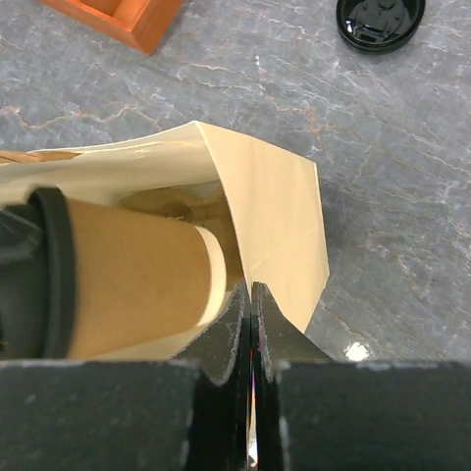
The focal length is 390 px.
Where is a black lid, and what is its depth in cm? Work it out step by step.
Location: (375, 26)
Edges: (339, 27), (417, 27)
Span in pixels = 417 − 339 = 78 px
Real span ≈ 8.0 cm
Depth = focal length × real span / span in pixels = 390 × 8.0 / 78 = 40.0 cm
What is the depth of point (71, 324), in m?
0.152
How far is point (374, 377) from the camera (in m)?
0.033
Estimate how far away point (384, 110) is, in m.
0.415
